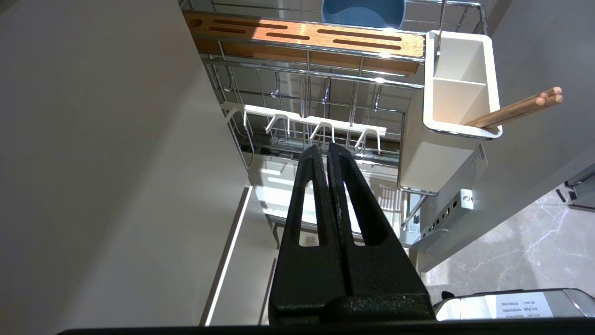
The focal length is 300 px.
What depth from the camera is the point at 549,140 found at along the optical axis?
0.317 meters

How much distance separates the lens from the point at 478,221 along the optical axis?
0.439 meters

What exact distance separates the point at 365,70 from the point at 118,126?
31.1cm

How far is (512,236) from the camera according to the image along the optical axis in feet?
2.646

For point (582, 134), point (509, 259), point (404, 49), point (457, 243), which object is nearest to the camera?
point (582, 134)

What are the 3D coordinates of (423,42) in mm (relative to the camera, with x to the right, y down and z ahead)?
(161, -163, 378)

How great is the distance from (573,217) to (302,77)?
870mm

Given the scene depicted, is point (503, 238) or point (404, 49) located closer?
point (404, 49)

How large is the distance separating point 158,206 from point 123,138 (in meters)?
0.070

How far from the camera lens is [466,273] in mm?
778

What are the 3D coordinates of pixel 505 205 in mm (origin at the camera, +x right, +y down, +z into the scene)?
(262, 43, 372)

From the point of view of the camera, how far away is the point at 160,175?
0.246 meters

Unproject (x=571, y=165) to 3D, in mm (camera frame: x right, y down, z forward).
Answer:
(265, -6, 287)

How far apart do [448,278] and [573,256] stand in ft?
1.040

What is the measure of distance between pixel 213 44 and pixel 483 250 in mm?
825

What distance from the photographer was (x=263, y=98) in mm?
487

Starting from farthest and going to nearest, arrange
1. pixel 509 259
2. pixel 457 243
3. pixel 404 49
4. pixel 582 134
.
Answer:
pixel 509 259 → pixel 457 243 → pixel 404 49 → pixel 582 134

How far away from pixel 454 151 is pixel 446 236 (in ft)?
0.890

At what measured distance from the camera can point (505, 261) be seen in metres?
0.777

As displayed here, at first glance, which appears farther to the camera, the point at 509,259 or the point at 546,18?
the point at 509,259

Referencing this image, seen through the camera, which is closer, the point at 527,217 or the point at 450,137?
the point at 450,137

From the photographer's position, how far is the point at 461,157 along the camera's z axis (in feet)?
1.119

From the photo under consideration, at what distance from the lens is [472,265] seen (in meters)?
0.785
